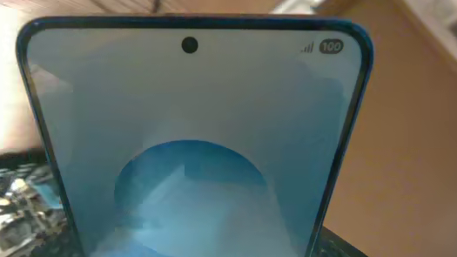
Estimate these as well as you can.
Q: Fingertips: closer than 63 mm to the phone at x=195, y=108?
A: yes
